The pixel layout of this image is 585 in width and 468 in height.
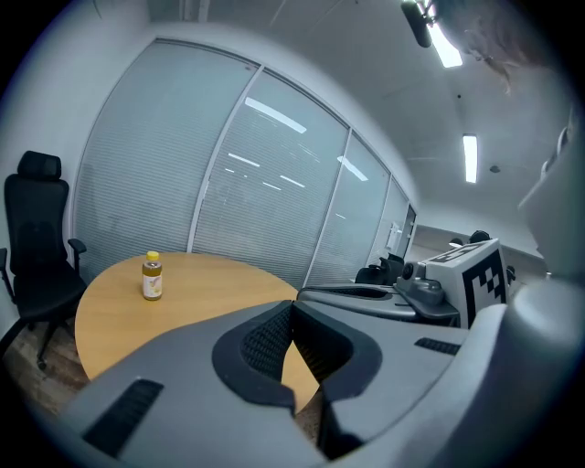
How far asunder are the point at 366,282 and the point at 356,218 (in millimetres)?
1086

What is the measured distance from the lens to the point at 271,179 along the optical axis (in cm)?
102.5

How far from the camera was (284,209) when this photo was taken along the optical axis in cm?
113.8

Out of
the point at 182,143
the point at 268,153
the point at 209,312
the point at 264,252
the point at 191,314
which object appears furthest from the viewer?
the point at 264,252

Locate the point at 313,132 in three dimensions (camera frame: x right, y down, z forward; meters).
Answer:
(0.212, -0.946, 1.093)

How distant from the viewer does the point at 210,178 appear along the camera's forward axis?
82.4 cm

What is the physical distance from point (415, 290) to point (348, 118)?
1.89 meters

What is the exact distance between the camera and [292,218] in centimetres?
118.8

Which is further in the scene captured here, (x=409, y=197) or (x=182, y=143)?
(x=409, y=197)

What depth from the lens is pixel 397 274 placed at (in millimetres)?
656

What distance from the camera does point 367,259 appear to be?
6.391 feet

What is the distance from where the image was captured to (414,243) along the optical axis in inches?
123.83

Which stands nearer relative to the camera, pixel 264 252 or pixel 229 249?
pixel 229 249

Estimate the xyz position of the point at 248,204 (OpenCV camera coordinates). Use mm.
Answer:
(-318, -226, 989)

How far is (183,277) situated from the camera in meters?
0.54

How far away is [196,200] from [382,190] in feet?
7.43

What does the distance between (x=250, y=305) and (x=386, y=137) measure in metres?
2.68
